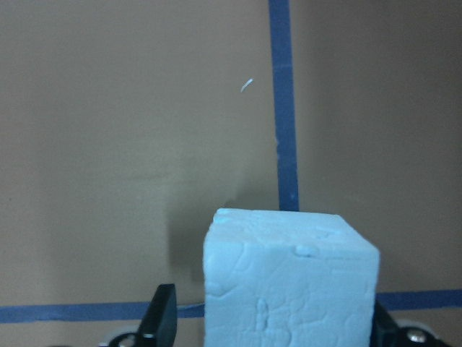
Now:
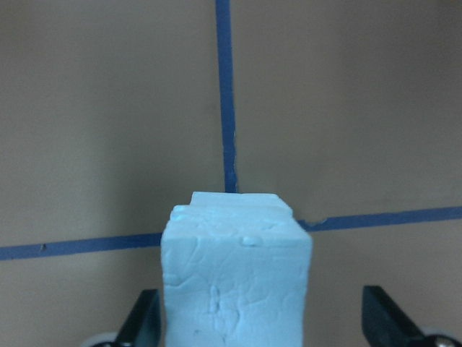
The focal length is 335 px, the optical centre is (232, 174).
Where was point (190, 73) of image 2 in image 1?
out of view
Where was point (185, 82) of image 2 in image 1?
out of view
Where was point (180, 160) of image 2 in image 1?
out of view
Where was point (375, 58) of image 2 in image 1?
out of view
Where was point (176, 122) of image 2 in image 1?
out of view
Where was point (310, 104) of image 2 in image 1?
out of view
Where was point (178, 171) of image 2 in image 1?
out of view
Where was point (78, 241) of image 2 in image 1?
out of view
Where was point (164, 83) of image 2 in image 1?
out of view
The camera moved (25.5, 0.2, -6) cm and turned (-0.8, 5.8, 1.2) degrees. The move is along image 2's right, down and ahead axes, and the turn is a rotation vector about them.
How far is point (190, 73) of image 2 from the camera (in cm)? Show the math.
In image 1: out of view, so can't triangulate
Depth ≈ 23.4 cm
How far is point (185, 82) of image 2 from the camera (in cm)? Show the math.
In image 1: out of view, so can't triangulate
Depth ≈ 23.5 cm
